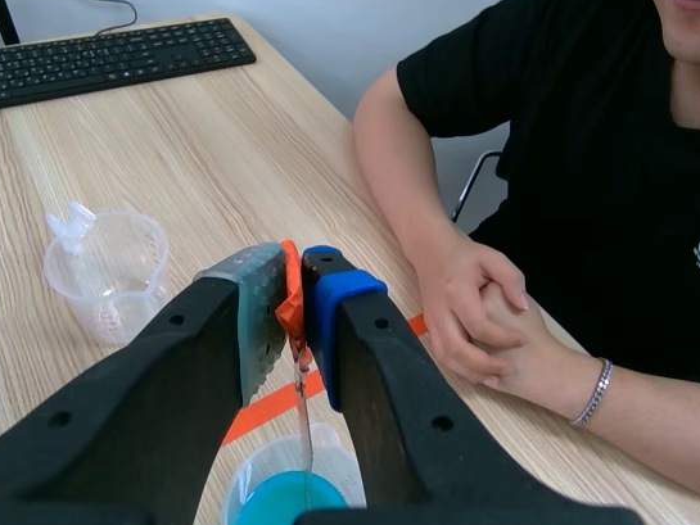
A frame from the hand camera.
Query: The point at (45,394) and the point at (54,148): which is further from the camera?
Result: The point at (54,148)
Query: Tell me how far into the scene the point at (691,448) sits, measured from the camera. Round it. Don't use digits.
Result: Sixteen inches
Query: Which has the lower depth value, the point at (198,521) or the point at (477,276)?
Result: The point at (198,521)
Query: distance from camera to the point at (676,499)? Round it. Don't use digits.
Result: Seventeen inches
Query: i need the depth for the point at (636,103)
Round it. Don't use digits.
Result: Nineteen inches
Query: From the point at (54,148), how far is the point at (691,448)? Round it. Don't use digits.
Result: Twenty-eight inches
